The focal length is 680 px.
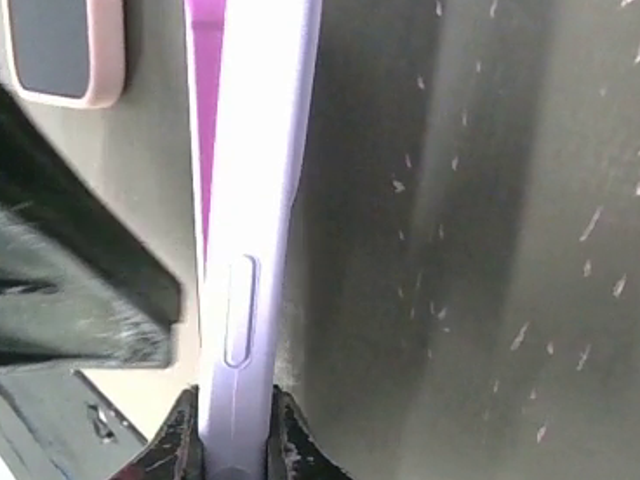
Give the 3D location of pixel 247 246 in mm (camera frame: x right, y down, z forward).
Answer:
(-11, 1, 102)

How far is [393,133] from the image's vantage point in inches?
6.00

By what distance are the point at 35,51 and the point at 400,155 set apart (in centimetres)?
16.4

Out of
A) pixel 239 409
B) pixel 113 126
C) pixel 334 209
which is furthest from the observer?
pixel 113 126

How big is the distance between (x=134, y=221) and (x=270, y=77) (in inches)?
6.06

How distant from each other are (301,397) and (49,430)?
0.201 m

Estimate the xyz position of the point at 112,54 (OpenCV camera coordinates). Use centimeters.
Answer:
(-6.6, -5.9, 21.9)

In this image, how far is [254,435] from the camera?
0.108 m

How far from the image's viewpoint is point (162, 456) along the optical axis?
0.099m

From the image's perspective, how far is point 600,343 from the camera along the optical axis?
126mm

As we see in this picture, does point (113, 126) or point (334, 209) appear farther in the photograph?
point (113, 126)

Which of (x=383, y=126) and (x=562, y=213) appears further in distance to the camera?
(x=383, y=126)

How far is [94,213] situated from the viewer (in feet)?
0.607

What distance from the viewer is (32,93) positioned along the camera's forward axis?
0.846 feet

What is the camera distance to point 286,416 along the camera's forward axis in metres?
0.121

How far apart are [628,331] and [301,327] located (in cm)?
8.5

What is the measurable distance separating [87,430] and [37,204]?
0.551ft

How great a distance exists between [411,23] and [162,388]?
0.521 feet

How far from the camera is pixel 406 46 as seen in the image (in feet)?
0.484

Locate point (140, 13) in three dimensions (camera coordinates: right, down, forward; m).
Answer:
(-0.057, -0.071, 0.216)

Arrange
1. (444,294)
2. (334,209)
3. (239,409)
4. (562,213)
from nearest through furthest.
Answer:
(239,409)
(562,213)
(444,294)
(334,209)

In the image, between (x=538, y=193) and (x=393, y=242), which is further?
(x=393, y=242)

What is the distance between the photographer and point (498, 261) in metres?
0.138
